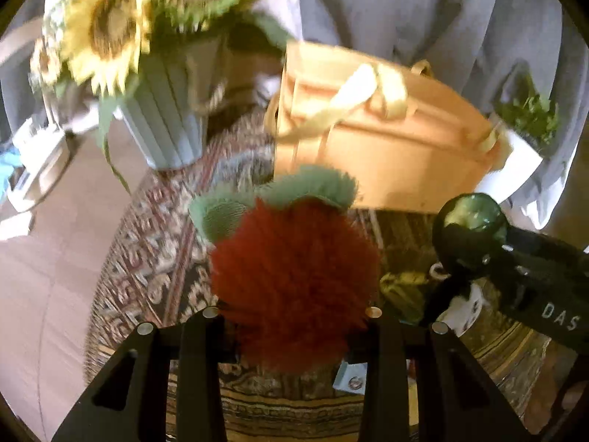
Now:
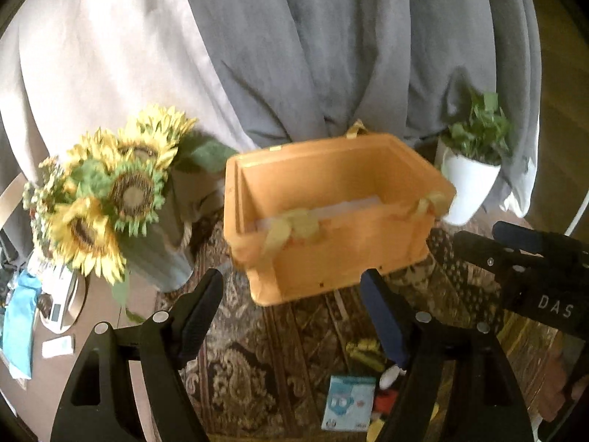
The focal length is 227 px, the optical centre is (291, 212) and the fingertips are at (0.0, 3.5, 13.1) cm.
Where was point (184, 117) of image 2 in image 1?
out of view
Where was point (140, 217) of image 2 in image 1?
[197, 9]
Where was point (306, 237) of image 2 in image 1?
[389, 103]
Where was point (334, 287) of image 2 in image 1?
[372, 206]
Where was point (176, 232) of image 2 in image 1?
[207, 88]
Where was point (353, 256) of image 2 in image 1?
[407, 174]
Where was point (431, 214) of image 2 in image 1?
[492, 157]
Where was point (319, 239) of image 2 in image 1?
[395, 118]
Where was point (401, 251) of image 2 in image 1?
[449, 191]
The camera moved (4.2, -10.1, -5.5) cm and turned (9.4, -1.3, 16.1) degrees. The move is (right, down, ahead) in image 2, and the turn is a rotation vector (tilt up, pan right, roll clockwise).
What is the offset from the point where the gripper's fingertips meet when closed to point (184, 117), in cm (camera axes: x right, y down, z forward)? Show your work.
Match in image 1: out of view, so can't triangulate
Depth by eye ≈ 24.5 cm
Right of the camera ≈ -13.5 cm
Down from the camera ≈ -11.9 cm
Offset = (right, down, depth) - fingertips = (-13.5, -11.9, 24.5) - (0.0, 3.5, 13.1) = (-13.5, -15.4, 11.4) cm
Between the fingers? no
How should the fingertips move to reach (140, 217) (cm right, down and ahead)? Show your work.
Match in image 1: (197, 9)
Lens distortion: too large to triangulate
Depth by eye ≈ 17.1 cm
Right of the camera ≈ -13.6 cm
Down from the camera ≈ 0.5 cm
Offset = (right, down, depth) - fingertips = (-13.6, 0.5, 17.1) - (0.0, 3.5, 13.1) = (-13.6, -3.0, 4.0) cm
Between the fingers? no
